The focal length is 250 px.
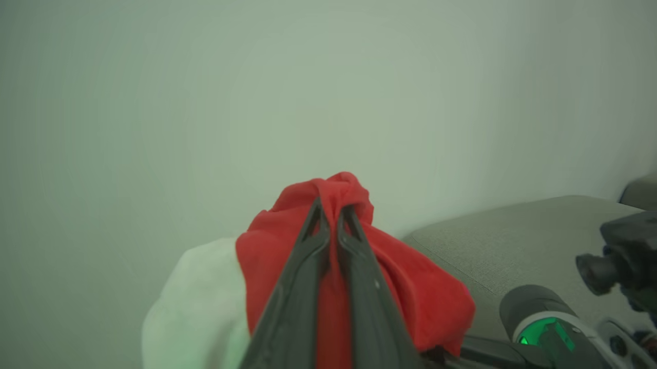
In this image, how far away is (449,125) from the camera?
64.7 cm

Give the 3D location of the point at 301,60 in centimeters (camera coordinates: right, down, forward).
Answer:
(-5.2, -24.4, 44.1)

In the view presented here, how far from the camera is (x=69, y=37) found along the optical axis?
0.294m

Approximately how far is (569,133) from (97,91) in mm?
1362

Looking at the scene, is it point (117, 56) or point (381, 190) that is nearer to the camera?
point (117, 56)

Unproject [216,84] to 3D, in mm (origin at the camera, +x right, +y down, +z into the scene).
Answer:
(-186, -185, 401)

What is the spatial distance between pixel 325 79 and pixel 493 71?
47.2 centimetres

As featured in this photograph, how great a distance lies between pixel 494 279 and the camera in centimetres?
48.6

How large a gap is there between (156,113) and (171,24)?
131 millimetres

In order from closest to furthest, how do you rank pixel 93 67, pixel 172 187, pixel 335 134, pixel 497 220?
pixel 93 67 < pixel 172 187 < pixel 335 134 < pixel 497 220

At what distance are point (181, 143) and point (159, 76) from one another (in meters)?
0.105

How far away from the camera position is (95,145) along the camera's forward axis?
1.192ft

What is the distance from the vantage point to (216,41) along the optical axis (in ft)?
1.237

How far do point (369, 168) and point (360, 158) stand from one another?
39 millimetres

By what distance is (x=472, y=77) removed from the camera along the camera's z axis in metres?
0.614

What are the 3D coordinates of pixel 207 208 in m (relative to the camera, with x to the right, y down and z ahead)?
(-0.232, 0.023, 0.468)

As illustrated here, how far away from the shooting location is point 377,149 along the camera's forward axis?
0.583 m

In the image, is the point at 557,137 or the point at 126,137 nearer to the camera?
the point at 126,137

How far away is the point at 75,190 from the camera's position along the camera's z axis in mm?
370

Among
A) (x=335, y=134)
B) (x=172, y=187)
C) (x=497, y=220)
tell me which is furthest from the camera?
(x=497, y=220)

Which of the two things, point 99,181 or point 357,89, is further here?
point 357,89

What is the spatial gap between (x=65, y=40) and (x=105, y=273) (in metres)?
0.370

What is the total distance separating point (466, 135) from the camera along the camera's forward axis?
2.245ft
